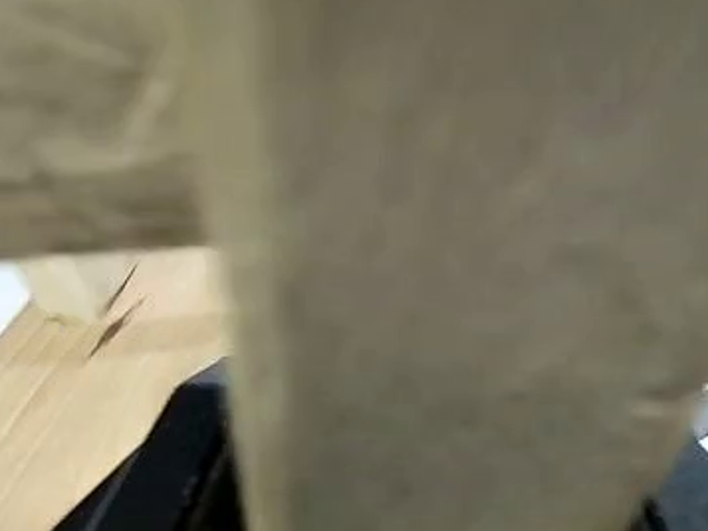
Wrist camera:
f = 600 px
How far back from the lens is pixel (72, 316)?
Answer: 270 mm.
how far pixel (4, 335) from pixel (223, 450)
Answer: 223 mm.
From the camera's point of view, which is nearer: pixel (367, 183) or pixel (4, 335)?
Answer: Pixel (367, 183).
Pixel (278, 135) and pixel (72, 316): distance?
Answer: 255 mm.
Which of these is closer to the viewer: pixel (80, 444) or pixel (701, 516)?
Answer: Pixel (701, 516).
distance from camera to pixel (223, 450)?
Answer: 65 mm.
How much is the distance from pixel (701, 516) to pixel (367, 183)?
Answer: 47 mm.
